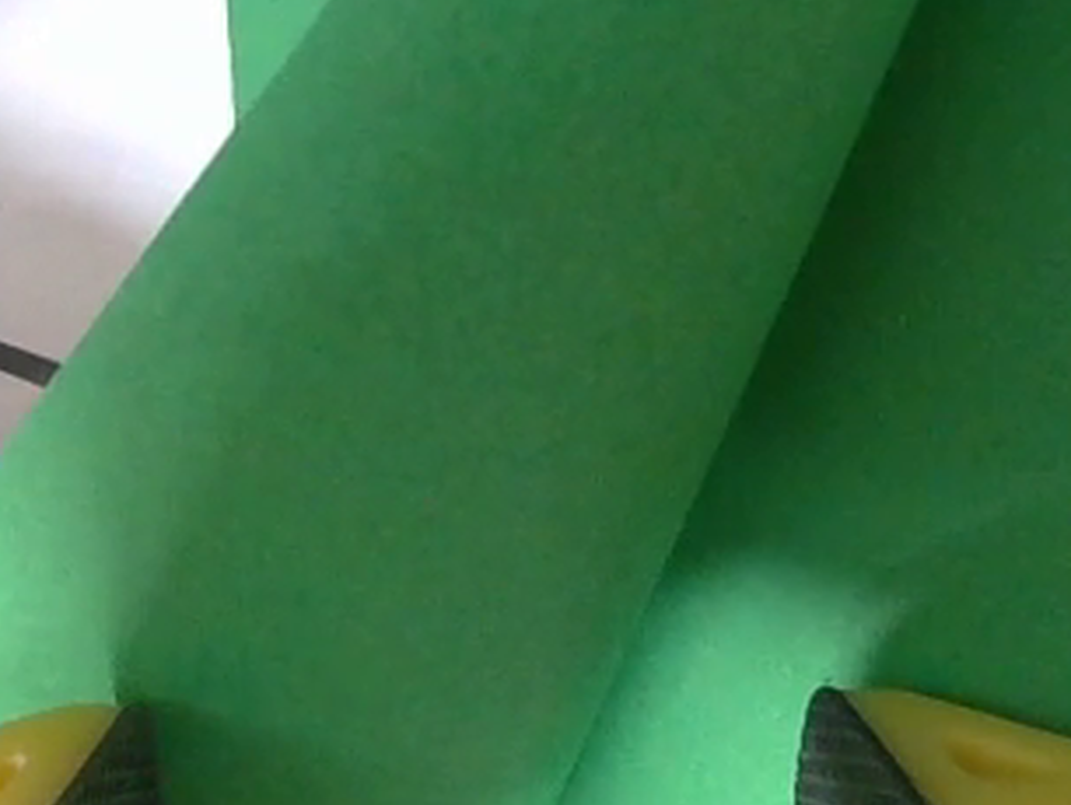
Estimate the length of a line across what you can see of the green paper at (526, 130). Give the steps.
Real span ≈ 2.9 cm
Opposite edges: (313, 33), (800, 255)
Span in pixels = √((800 − 313)² + (255 − 33)²) = 535 px
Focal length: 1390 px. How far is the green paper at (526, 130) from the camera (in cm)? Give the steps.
Depth = focal length × real span / span in pixels = 1390 × 2.9 / 535 = 7.5 cm
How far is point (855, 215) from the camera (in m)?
0.09
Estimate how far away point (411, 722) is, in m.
0.09
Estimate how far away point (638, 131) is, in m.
0.07
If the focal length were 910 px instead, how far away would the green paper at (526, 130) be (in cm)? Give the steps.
Depth = focal length × real span / span in pixels = 910 × 2.9 / 535 = 4.9 cm
